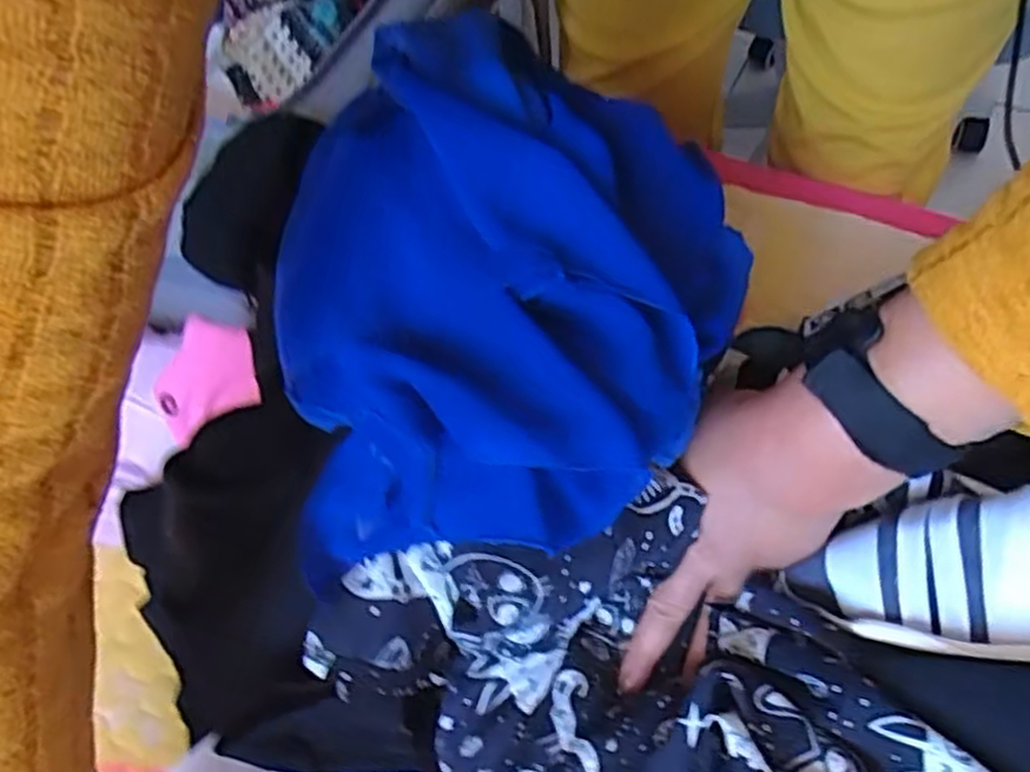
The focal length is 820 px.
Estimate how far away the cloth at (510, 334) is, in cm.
34.2
